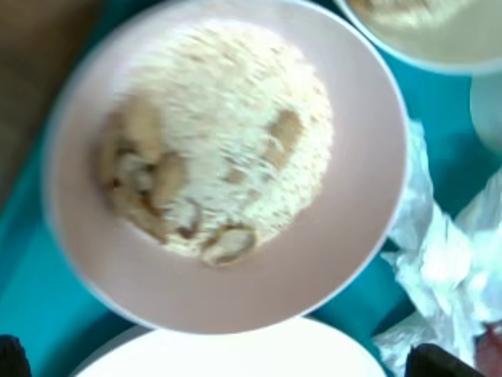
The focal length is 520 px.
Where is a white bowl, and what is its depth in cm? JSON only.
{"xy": [178, 295], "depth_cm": 20.1}
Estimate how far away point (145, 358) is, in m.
0.24
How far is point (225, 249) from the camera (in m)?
0.21
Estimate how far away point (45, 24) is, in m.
0.18
